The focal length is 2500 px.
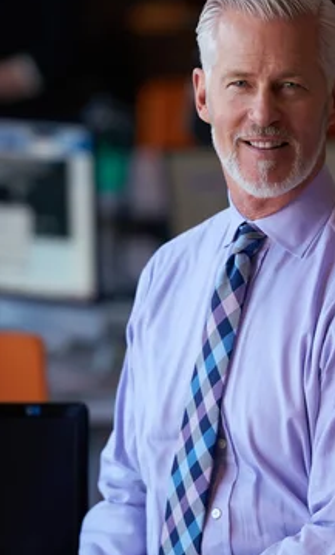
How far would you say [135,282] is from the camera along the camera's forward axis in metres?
6.65

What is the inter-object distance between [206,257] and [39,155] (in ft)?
8.96

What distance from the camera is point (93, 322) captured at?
6479 millimetres

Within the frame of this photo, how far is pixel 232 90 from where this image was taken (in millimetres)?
2884

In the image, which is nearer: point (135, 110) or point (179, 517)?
point (179, 517)

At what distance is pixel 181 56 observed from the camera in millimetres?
12385

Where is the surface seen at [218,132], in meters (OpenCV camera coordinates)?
(0.06, -0.17, 2.95)

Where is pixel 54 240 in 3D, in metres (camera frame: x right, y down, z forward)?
(-0.26, -0.09, 5.85)

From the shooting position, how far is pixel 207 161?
20.1 feet

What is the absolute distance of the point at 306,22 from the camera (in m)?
2.81

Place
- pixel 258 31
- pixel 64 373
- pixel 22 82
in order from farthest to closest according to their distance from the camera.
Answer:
pixel 22 82
pixel 64 373
pixel 258 31

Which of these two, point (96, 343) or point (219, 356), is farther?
point (96, 343)

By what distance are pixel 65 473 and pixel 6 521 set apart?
3.8 inches

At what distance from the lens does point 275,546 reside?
2.76 m

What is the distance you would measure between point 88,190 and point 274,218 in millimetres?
2818

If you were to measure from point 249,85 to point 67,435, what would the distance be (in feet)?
1.88

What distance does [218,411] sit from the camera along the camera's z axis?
2.89 meters

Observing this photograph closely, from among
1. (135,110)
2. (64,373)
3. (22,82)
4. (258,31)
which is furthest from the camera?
(135,110)

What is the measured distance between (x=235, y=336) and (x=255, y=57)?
33cm

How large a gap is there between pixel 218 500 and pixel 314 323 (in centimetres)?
24

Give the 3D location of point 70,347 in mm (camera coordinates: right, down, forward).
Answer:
(-241, 172, 6196)

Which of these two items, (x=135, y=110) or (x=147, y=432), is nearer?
(x=147, y=432)

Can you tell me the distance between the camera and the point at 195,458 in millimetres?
2896
